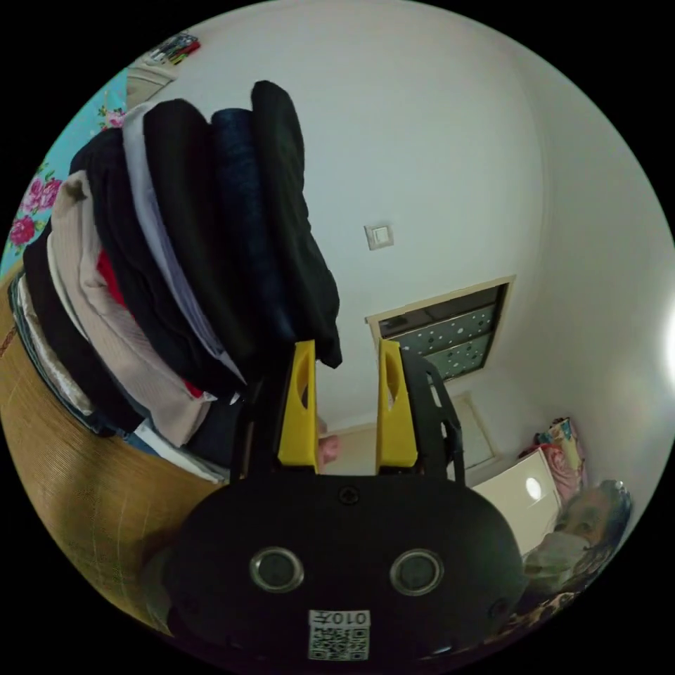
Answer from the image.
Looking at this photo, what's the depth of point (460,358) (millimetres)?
2437

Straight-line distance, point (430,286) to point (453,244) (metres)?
0.409

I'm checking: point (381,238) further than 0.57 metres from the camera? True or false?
true

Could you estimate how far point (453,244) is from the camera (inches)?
50.3

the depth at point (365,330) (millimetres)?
1817

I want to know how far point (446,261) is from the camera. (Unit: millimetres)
1383

